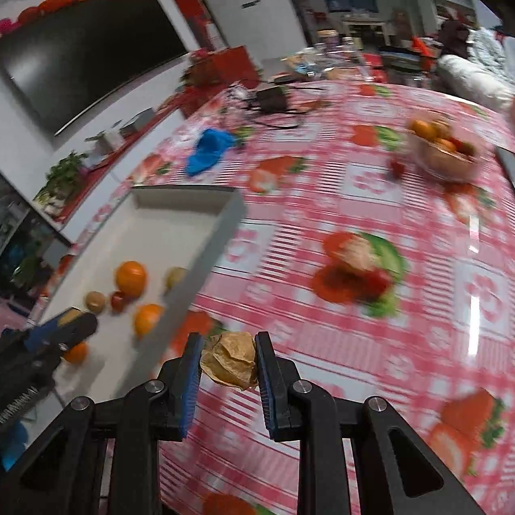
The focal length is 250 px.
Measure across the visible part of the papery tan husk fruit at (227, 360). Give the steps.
True span ≈ 2.7 cm
Edges: (226, 330), (229, 386)
Span in pixels = √((229 − 226)² + (386 − 330)²) = 56 px
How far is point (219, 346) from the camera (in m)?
0.111
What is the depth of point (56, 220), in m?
1.262
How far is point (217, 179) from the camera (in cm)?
33.6
